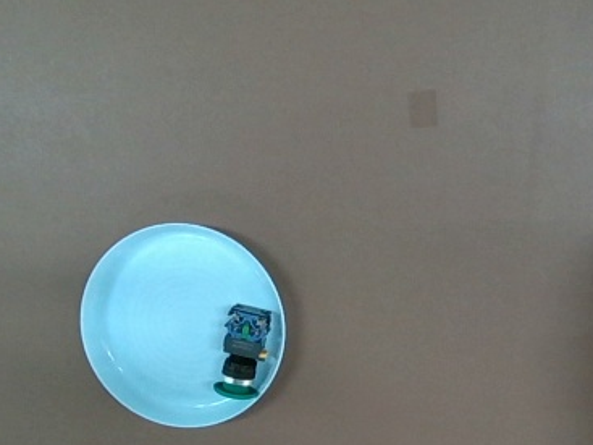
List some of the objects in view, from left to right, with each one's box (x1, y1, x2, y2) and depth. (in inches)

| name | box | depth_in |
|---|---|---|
| light blue plate | [81, 223, 286, 427] | 22.4 |
| small toy figure | [215, 304, 271, 398] | 21.3 |

